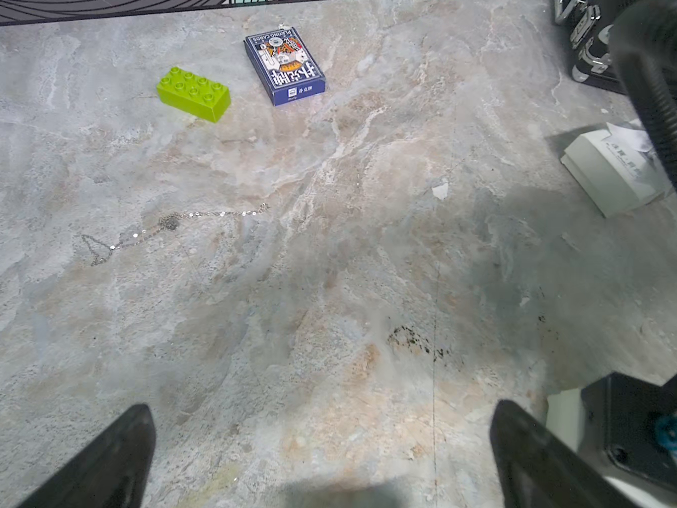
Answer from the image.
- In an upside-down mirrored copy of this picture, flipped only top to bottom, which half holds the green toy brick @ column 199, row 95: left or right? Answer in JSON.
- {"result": "left"}
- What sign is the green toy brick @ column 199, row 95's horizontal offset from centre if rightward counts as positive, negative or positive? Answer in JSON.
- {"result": "negative"}
